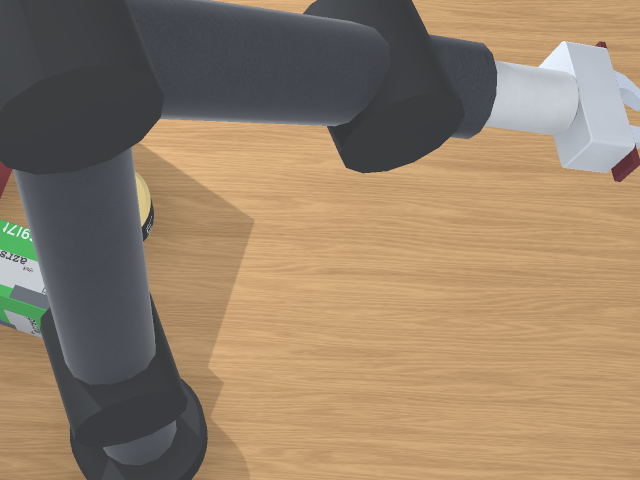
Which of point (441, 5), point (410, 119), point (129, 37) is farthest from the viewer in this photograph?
point (441, 5)

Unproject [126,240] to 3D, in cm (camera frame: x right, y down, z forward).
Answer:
(-11.0, 0.0, 79.6)

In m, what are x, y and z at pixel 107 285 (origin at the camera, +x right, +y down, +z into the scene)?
(-0.125, 0.027, 0.824)

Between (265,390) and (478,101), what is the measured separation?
39.2 cm

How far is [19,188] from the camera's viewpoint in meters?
0.754

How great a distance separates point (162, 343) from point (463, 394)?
0.301 meters

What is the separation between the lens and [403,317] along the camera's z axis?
1.206 m

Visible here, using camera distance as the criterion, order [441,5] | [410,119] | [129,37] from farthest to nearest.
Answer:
[441,5]
[410,119]
[129,37]

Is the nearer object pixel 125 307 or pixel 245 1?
pixel 125 307

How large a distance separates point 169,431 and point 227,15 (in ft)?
1.515

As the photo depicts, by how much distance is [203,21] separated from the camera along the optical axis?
27.85 inches

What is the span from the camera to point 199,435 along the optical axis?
1123mm

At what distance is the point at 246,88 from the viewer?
29.02 inches

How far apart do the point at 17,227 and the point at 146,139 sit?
174 millimetres

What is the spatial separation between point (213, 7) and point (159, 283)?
527 millimetres

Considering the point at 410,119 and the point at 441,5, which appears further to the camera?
the point at 441,5

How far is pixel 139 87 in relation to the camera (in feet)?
2.088

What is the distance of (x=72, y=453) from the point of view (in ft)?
3.784

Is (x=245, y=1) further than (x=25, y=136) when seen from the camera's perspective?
Yes

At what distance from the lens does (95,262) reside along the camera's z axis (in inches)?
31.28

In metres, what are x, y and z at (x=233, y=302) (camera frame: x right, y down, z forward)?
(-0.075, 0.054, 1.213)

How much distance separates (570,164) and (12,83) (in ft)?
1.457

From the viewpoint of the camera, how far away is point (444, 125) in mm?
875
